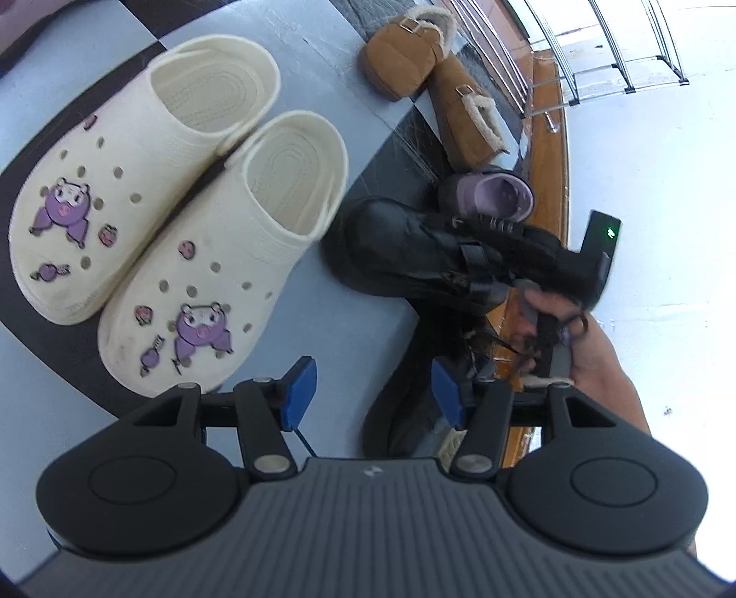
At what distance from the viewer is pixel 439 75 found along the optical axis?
48.9 centimetres

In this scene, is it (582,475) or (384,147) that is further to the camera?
(384,147)

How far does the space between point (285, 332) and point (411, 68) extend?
0.379 meters

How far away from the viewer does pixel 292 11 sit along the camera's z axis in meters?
0.319

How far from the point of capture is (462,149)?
495 millimetres

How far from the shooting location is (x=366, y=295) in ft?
1.267

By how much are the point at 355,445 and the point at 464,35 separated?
88.5 centimetres

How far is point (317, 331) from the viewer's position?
338mm

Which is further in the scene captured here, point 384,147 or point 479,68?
point 479,68

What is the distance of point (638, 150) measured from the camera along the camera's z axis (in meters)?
0.599

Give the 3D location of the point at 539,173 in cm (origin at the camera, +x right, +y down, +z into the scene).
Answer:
(44.2, -30.8, 79.1)

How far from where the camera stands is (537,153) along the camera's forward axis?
0.831 m

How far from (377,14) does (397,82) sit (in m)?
0.186

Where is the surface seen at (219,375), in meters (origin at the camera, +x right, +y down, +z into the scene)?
(-0.106, 0.059, 0.219)

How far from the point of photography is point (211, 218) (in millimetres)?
194

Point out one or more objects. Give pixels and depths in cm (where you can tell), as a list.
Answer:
- single purple clog (502, 196): 52.6 cm
- cream clogs (184, 207)
- brown fur-lined slippers (414, 51): 39.3 cm
- white wire shoe rack (612, 60)
- chequered mat (364, 331): 38.3 cm
- black shoe (414, 258): 33.5 cm

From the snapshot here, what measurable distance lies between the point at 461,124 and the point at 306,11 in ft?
0.951

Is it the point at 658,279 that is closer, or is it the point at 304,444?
the point at 304,444
